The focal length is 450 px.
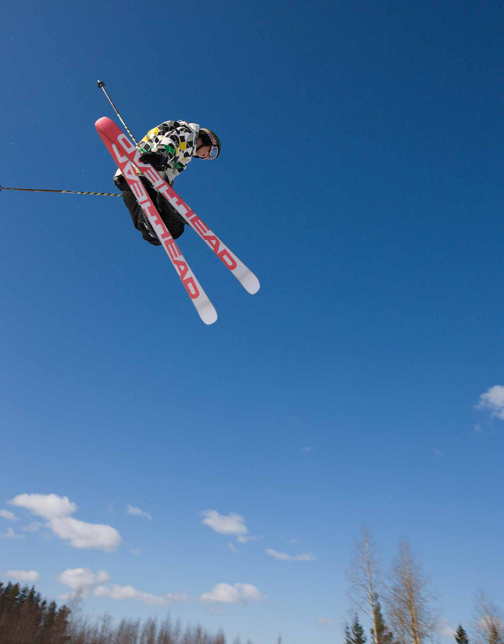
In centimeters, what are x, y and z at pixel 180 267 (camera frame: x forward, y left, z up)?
(564, 90, 68)

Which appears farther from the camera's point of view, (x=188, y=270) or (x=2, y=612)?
(x=2, y=612)

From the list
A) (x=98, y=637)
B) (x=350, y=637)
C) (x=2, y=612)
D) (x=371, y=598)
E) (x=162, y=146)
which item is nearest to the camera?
(x=162, y=146)

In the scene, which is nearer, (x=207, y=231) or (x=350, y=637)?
(x=207, y=231)

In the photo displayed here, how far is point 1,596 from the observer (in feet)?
170

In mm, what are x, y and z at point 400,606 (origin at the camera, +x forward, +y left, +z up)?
(22344, -7434, -14183)

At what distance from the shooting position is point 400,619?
2202 cm

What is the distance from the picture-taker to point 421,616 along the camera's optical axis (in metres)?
21.7

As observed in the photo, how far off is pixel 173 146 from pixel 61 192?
5.40 feet

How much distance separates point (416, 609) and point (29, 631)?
158 ft

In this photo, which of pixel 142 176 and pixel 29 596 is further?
pixel 29 596

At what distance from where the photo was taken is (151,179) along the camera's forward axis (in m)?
5.52

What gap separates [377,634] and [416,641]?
181 cm

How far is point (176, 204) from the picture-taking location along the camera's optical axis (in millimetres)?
5695

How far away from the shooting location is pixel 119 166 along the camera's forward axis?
5.56 meters

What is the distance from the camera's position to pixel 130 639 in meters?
63.2

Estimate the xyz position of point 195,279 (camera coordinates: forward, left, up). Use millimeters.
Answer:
(5582, 701, 532)

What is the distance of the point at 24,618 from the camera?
51469mm

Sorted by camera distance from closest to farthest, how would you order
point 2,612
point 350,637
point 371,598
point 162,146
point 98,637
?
point 162,146
point 371,598
point 350,637
point 2,612
point 98,637

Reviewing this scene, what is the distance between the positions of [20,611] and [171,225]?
63.8m

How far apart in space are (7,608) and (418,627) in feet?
165

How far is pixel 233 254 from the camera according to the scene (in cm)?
592

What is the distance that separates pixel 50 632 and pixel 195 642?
2186 cm
